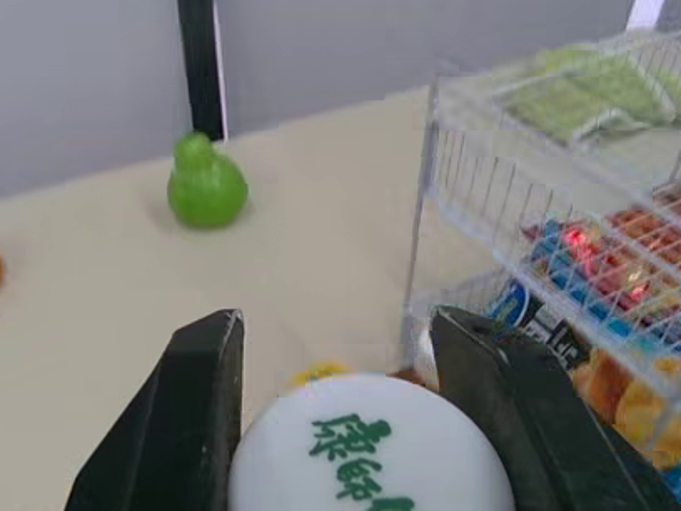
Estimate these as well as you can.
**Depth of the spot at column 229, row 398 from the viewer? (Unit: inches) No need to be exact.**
Close to 3 in.

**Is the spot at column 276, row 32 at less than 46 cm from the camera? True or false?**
false

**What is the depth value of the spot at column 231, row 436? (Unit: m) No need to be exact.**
Looks like 0.08 m.

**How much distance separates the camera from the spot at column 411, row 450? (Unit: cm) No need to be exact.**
I'd estimate 7 cm.

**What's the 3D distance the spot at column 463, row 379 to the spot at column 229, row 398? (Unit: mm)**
31 mm

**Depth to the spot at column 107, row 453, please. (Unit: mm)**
Roughly 65 mm from the viewpoint.

